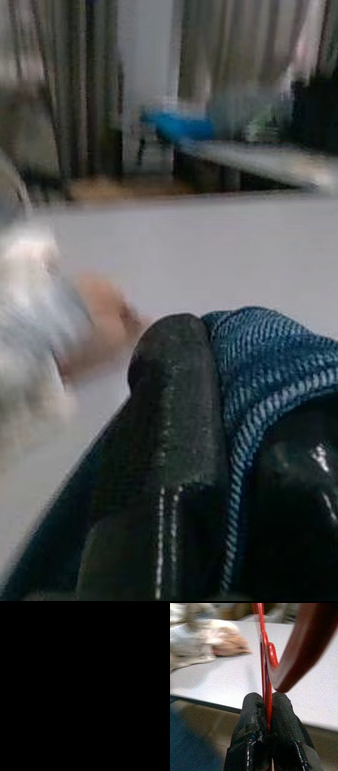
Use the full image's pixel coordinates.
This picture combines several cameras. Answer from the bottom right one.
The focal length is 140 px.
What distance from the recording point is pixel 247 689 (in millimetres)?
298

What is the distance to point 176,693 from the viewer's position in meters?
0.290

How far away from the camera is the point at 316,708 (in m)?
0.254

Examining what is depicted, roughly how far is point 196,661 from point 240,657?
0.393ft

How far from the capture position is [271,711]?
74mm

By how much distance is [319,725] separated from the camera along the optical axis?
0.744 feet

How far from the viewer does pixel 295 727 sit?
0.062 meters

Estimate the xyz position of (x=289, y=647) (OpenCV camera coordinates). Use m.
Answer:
(0.013, -0.015, 0.052)

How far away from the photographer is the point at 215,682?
0.319 metres

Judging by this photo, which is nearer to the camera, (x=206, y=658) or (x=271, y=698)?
(x=271, y=698)

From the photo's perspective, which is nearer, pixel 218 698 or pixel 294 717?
pixel 294 717

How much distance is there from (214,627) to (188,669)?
0.451ft

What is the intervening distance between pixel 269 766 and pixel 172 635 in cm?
32.8

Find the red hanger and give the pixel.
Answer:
[265,673]

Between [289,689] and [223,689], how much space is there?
25.6 cm

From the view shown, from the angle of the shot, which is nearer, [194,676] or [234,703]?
[234,703]

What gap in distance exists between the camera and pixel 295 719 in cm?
6.7

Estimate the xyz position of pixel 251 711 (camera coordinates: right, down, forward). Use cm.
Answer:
(-0.1, 1.2, 6.9)
